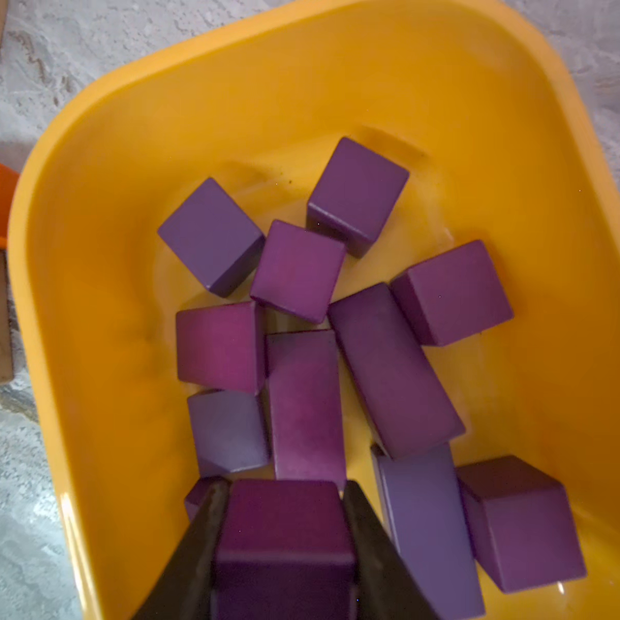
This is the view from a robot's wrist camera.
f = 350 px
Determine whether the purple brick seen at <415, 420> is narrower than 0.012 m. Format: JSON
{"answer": false}
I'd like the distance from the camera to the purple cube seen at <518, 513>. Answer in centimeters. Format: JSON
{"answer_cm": 11.8}
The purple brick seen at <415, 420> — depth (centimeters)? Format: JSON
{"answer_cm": 12.9}
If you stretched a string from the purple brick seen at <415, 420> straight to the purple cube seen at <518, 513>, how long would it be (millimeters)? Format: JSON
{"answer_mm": 42}
